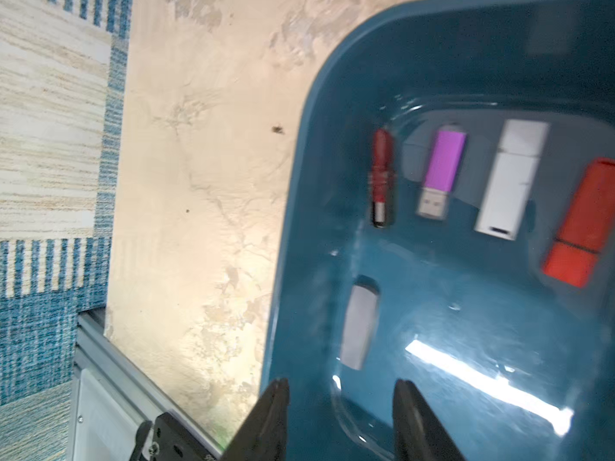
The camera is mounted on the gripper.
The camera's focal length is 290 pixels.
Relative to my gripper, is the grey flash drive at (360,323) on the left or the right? Right
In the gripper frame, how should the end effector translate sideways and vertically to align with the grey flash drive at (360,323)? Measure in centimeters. 1.2cm right, then 5.1cm down
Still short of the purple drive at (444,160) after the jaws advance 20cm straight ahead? No
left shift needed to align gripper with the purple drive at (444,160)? No
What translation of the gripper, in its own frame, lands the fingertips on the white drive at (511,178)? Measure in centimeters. 8.8cm right, then 4.4cm up, then 8.8cm forward
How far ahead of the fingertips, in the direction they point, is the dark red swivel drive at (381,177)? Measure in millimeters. ~113mm
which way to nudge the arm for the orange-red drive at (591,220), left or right Right
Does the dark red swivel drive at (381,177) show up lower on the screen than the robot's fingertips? No
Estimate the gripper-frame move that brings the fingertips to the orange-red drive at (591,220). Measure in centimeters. 11.9cm right, then 3.1cm up, then 6.6cm forward
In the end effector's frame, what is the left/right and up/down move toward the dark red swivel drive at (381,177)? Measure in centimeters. 2.4cm right, then 3.7cm up
